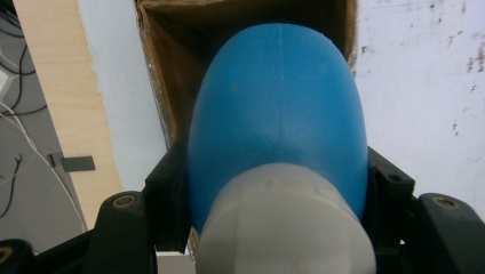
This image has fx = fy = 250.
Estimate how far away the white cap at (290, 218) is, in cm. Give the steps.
Real size ≈ 3.3 cm
Edges: (208, 218), (356, 218)
Size in pixels = 356 − 208 = 148 px
Depth = focal length × real size ÷ size in pixels = 250 × 3.3 ÷ 148 = 5.6 cm
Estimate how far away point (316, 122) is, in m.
0.070
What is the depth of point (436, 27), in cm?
25.9
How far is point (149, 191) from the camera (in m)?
0.072
